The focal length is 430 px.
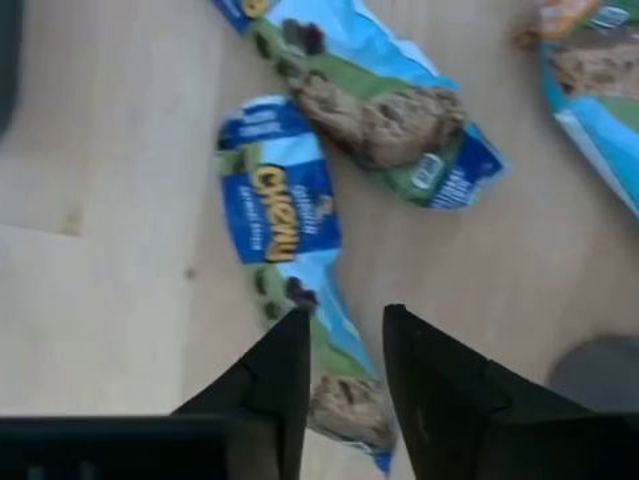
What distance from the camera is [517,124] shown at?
0.482ft

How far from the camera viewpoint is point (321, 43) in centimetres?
12.6

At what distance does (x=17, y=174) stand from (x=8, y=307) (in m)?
0.055

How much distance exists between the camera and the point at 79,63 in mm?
151

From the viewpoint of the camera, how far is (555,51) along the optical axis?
129 millimetres

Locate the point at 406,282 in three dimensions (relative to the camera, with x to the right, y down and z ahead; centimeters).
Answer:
(3.2, 1.5, 15.9)

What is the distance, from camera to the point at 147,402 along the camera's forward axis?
6.83 inches

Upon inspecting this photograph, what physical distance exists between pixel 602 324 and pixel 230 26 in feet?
0.554

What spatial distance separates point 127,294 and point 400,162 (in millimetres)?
114

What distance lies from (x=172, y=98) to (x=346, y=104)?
0.210 feet

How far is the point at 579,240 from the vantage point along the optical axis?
153 millimetres

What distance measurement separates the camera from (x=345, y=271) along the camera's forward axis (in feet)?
0.519

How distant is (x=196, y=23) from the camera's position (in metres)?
0.147

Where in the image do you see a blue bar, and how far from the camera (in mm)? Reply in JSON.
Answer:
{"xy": [289, 267], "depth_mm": 134}

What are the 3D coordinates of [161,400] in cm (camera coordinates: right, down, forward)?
(-6.5, 6.6, 17.3)

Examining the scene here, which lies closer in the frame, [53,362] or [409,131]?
[409,131]

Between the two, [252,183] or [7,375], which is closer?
[252,183]

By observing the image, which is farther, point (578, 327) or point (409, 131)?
point (578, 327)
